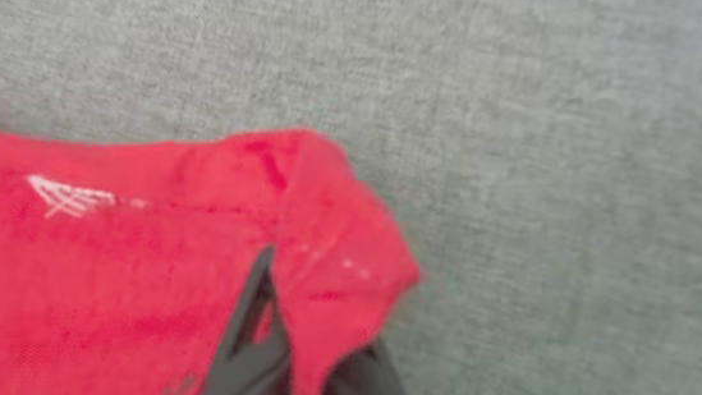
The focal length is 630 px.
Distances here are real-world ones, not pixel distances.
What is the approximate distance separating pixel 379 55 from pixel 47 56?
0.267 ft

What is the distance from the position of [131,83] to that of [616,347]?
119mm

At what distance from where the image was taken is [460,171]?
13.2 centimetres

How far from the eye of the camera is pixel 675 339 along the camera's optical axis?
0.397 feet

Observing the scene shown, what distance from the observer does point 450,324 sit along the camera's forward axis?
0.125 m

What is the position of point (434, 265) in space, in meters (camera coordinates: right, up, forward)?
(0.017, -0.014, 0.127)

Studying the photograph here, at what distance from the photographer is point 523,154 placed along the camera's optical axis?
5.18 inches

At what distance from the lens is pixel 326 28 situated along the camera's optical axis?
0.143 metres

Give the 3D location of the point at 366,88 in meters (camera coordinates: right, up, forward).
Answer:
(0.003, 0.024, 0.138)

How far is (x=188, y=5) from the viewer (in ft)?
0.486

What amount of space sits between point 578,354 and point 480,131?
4.8cm

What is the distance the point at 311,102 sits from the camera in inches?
5.45

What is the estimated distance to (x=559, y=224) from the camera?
0.419 ft

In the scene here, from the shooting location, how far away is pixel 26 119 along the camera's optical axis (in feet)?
0.476

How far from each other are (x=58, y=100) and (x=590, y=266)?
124 mm

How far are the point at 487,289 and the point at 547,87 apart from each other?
0.145ft

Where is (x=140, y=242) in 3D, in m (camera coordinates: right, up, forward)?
(-0.041, -0.009, 0.118)
